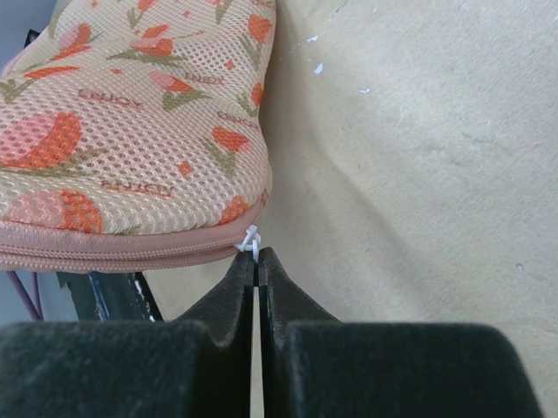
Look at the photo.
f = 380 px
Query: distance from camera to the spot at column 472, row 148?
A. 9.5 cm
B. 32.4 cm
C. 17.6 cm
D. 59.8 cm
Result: C. 17.6 cm
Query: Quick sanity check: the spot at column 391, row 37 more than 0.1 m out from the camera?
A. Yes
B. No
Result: A. Yes
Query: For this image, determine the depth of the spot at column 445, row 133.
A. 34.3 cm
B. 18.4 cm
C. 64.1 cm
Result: B. 18.4 cm
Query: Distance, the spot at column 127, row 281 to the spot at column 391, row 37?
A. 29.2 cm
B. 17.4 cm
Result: A. 29.2 cm
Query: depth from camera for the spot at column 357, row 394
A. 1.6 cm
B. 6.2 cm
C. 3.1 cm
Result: C. 3.1 cm
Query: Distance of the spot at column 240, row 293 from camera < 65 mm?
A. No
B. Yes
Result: A. No
